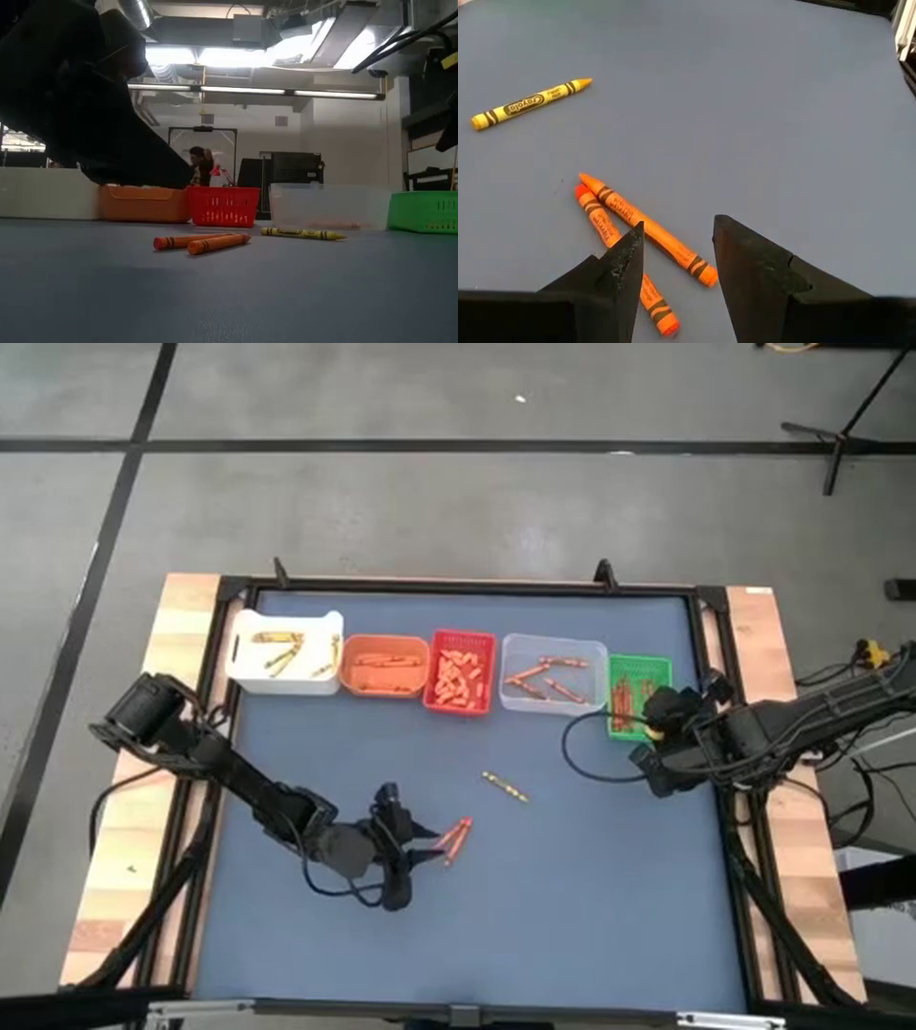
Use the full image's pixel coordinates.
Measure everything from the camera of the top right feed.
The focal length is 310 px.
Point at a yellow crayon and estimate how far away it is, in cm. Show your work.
Location: (532, 103)
Edge pixels: (473, 125), (592, 81)
Span in the image = √((592 − 473)² + (125 − 81)²) = 127 px
Physical span ≈ 9.1 cm
Depth = focal length × physical span / span in the image = 310 × 9.1 / 127 = 22.2 cm
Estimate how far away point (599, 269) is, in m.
0.07
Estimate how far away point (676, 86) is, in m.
0.26
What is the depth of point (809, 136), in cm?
23.8
